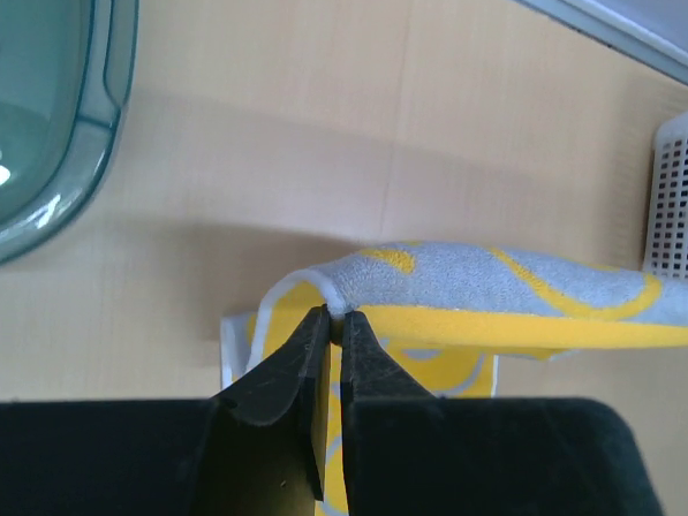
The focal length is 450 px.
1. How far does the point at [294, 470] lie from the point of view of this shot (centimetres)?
About 6 cm from the camera.
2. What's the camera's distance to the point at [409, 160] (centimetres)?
The point at [409, 160] sits about 36 cm away.
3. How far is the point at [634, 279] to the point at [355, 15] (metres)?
Roughly 0.26 m in a straight line.
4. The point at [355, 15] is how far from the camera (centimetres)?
Roughly 34 cm.
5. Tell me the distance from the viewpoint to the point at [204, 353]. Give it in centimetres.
The camera is 30 cm from the point at [204, 353].
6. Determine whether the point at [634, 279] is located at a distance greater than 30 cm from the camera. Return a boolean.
false
